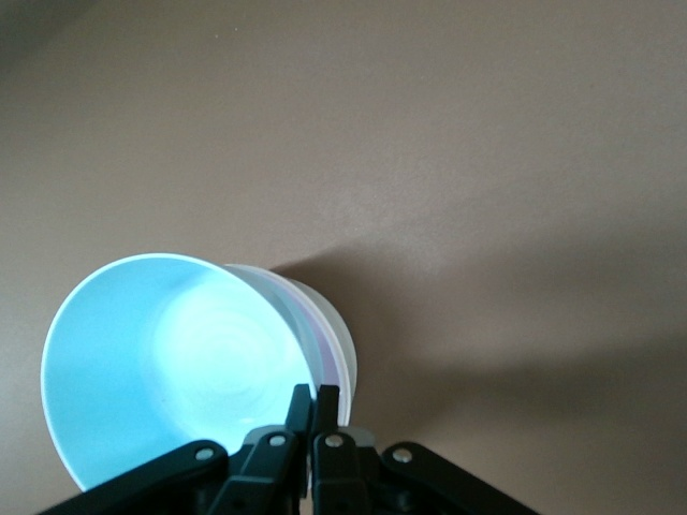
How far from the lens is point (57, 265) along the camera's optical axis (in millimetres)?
308

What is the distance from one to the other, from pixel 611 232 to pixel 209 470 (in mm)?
191

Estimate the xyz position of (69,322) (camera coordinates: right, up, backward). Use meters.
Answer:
(-0.113, -0.026, -0.167)

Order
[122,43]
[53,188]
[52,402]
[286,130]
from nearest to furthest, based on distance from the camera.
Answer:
[52,402] → [286,130] → [122,43] → [53,188]

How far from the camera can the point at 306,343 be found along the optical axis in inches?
6.17

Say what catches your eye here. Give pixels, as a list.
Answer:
- white bowl [342,336]

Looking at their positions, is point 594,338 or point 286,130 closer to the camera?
point 594,338

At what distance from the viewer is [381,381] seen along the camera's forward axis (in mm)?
229

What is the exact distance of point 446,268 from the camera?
0.216 meters

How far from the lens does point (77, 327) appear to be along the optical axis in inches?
6.73

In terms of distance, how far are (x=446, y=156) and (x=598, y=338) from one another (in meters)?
0.115

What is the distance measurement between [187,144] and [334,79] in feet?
0.344

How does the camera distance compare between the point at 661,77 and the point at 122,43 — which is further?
the point at 122,43

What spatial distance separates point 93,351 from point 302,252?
11.4 cm

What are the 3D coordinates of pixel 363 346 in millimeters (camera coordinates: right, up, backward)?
(10, -49, -232)

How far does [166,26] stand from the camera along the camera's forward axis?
268mm

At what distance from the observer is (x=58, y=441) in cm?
16.4

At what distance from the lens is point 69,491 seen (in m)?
0.310
